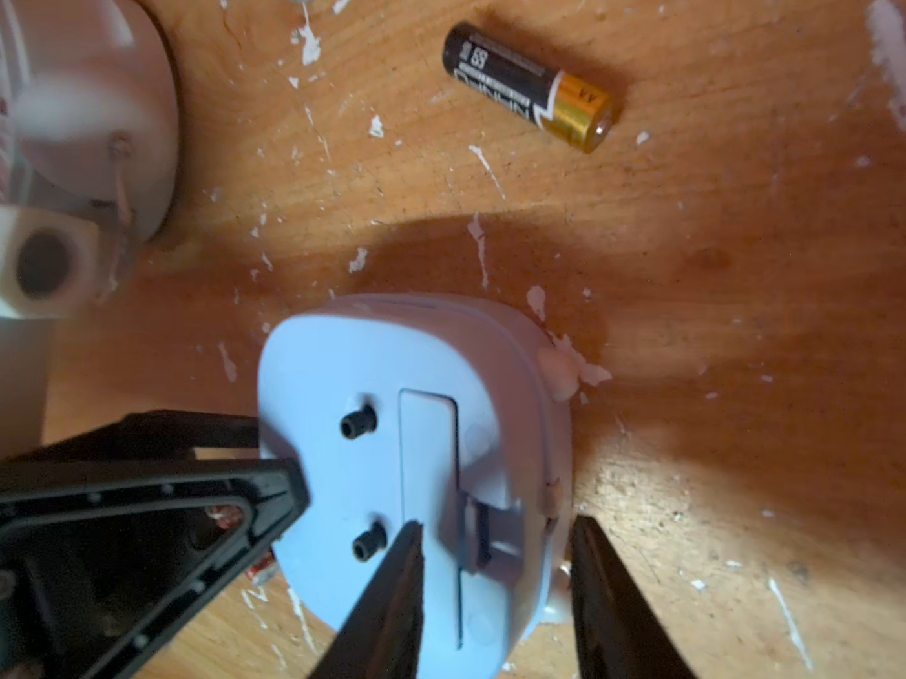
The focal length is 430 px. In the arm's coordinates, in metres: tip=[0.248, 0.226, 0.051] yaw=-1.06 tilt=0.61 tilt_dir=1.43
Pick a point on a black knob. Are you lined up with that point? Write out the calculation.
Black knob: at (369, 548)
Going straight down, the gripper lands at: (509, 538)
Error right in the picture: about -0.034 m
Error up in the picture: about -0.008 m
Picture right, in the arm's axes = (cos(yaw), sin(yaw)) = (cos(-1.06), sin(-1.06)) = (0.489, -0.872)
Picture up, in the arm's axes = (-sin(yaw), cos(yaw)) = (0.872, 0.489)
Move = error right * picture right + error up * picture up = -0.034 * (0.489, -0.872) + (-0.008) * (0.872, 0.489) = (-0.024, 0.026) m
Target = tip + move = (0.248, 0.226) + (-0.024, 0.026) = (0.224, 0.252) m
Distance to move = sqrt((-0.024)^2 + 0.026^2) = 0.035 m
Lined up (within 0.02 m)? 0.035 >= 0.02, so no
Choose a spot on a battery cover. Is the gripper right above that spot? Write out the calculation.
Battery cover: at (428, 448)
Going straight down, the gripper lands at: (509, 538)
Error right in the picture: about -0.019 m
Error up in the picture: about 0.017 m
Picture right, in the arm's axes = (cos(yaw), sin(yaw)) = (cos(-1.06), sin(-1.06)) = (0.489, -0.872)
Picture up, in the arm's axes = (-sin(yaw), cos(yaw)) = (0.872, 0.489)
Move = error right * picture right + error up * picture up = -0.019 * (0.489, -0.872) + 0.017 * (0.872, 0.489) = (0.006, 0.025) m
Target = tip + move = (0.248, 0.226) + (0.006, 0.025) = (0.254, 0.251) m
Distance to move = sqrt(0.006^2 + 0.025^2) = 0.026 m
Lined up (within 0.02 m)? 0.026 >= 0.02, so no
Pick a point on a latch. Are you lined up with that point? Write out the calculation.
Latch: at (486, 533)
Going straight down, the gripper lands at: (509, 538)
Error right in the picture: about -0.006 m
Error up in the picture: about 0.000 m
Picture right, in the arm's axes = (cos(yaw), sin(yaw)) = (cos(-1.06), sin(-1.06)) = (0.489, -0.872)
Picture up, in the arm's axes = (-sin(yaw), cos(yaw)) = (0.872, 0.489)
Move = error right * picture right + error up * picture up = -0.006 * (0.489, -0.872) + 0.000 * (0.872, 0.489) = (-0.003, 0.005) m
Target = tip + move = (0.248, 0.226) + (-0.003, 0.005) = (0.245, 0.231) m
Distance to move = sqrt((-0.003)^2 + 0.005^2) = 0.006 m
Lined up (within 0.02 m)? 0.006 < 0.02, so yes
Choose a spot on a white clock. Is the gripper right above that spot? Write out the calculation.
White clock: at (84, 98)
Going straight down, the gripper lands at: (509, 538)
Error right in the picture: about -0.176 m
Error up in the picture: about 0.111 m
Picture right, in the arm's axes = (cos(yaw), sin(yaw)) = (cos(-1.06), sin(-1.06)) = (0.489, -0.872)
Picture up, in the arm's axes = (-sin(yaw), cos(yaw)) = (0.872, 0.489)
Move = error right * picture right + error up * picture up = -0.176 * (0.489, -0.872) + 0.111 * (0.872, 0.489) = (0.011, 0.208) m
Target = tip + move = (0.248, 0.226) + (0.011, 0.208) = (0.259, 0.434) m
Distance to move = sqrt(0.011^2 + 0.208^2) = 0.208 m
Lined up (within 0.02 m)? 0.208 >= 0.02, so no
